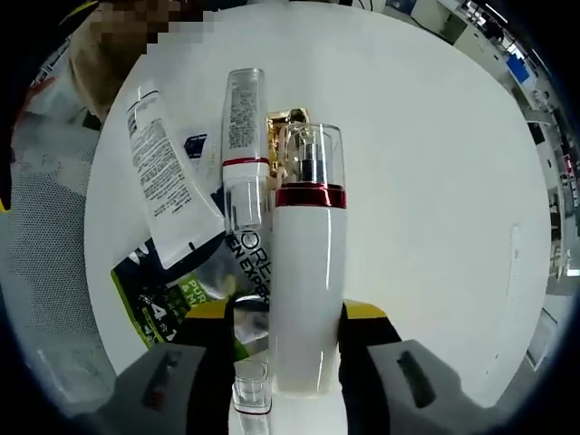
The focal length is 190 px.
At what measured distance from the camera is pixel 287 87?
140 mm

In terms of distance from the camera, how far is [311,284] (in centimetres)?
8.2

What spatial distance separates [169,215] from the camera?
0.111 m

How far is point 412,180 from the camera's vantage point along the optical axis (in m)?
0.130

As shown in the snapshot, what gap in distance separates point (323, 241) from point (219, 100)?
0.492 ft

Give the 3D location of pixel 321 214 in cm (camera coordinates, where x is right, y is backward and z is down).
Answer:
(1.5, -8.7, -0.1)

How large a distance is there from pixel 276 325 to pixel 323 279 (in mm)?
34

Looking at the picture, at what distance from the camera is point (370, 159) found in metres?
0.132

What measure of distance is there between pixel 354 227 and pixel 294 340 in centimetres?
8.3

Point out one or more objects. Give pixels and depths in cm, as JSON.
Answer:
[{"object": "white table", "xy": [436, 135], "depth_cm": 13.5}]

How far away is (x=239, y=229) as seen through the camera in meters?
0.119

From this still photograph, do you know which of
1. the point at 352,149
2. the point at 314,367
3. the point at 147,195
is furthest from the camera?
the point at 352,149

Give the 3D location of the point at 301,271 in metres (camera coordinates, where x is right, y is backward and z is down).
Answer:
(0.006, -0.083, 0.024)

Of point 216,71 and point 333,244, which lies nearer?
point 333,244

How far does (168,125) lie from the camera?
0.115 m

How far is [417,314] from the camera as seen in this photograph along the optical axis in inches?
4.60

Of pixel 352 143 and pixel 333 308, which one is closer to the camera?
pixel 333 308

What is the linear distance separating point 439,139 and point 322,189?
15.7 cm
